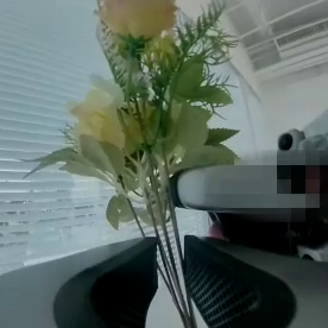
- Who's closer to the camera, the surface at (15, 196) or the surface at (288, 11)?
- The surface at (15, 196).
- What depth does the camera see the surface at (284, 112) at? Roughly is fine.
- Roughly 2700 mm.
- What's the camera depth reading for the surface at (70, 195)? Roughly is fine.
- Roughly 430 mm.
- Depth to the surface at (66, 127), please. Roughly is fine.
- Roughly 445 mm.
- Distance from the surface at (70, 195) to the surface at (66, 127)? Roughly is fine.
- Roughly 179 mm.
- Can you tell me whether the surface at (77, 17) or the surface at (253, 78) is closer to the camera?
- The surface at (77, 17).
